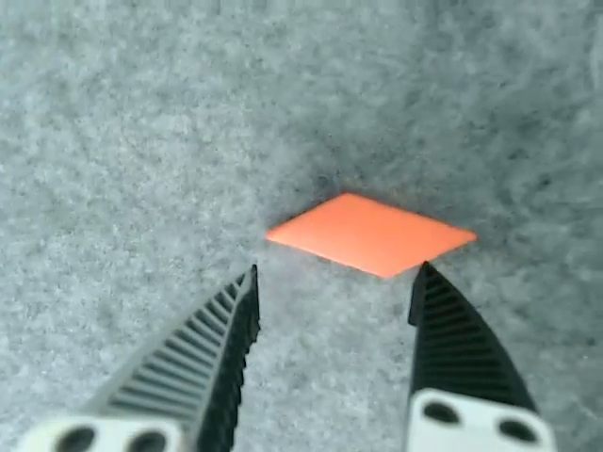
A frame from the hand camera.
Operator: what's the real distance the point at 515,411 to the point at 226,313
Round it.
Robot: Approximately 0.06 meters
Operator: Need depth of the point at 487,57 from the camera. Round it.
Robot: Approximately 0.15 meters
Operator: Work out how far the point at 250,154 is from the camera's viewpoint. Round it.
Robot: Approximately 0.16 meters
Operator: ok so the point at 226,313 and the point at 515,411, which one is further away from the camera in this shot
Robot: The point at 226,313
Operator: What's farther from the viewpoint: the point at 205,143 or the point at 527,401?
Robot: The point at 205,143
